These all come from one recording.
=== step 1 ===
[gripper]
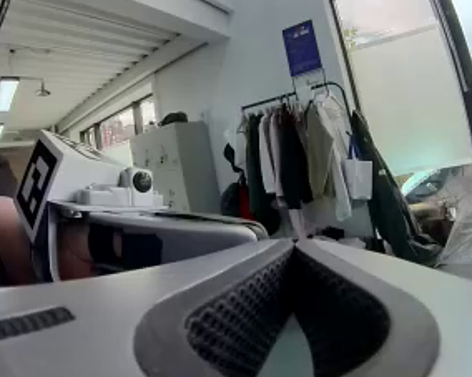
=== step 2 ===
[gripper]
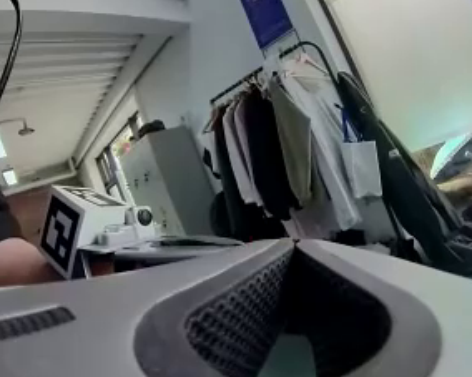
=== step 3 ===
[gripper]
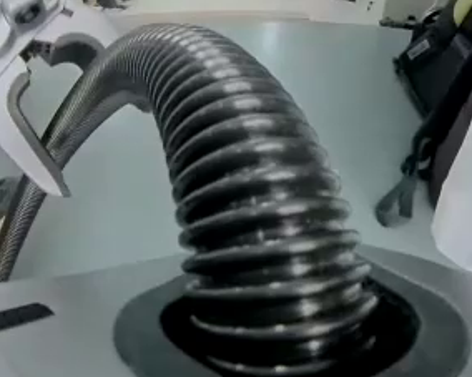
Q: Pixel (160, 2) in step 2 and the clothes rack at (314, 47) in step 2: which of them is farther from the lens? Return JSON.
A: {"estimate": "pixel (160, 2) in step 2"}
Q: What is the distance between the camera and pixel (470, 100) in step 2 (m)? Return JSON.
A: {"estimate_m": 1.05}
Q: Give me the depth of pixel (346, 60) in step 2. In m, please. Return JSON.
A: {"estimate_m": 1.40}
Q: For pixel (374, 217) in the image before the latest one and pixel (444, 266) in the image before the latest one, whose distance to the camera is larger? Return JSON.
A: {"estimate": "pixel (374, 217) in the image before the latest one"}
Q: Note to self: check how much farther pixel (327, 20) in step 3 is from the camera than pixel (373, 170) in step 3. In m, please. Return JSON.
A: {"estimate_m": 1.06}
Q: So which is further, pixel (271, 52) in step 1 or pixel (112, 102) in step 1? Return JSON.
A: {"estimate": "pixel (112, 102) in step 1"}
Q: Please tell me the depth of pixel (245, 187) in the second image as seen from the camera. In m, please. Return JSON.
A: {"estimate_m": 1.43}
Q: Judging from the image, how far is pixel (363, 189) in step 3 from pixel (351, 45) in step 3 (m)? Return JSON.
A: {"estimate_m": 0.59}
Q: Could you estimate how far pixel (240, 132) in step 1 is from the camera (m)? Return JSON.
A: {"estimate_m": 2.01}
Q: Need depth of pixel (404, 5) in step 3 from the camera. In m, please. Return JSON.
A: {"estimate_m": 0.94}
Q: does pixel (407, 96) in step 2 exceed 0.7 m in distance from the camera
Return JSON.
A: {"estimate": true}
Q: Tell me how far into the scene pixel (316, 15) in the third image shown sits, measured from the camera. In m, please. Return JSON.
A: {"estimate_m": 1.59}
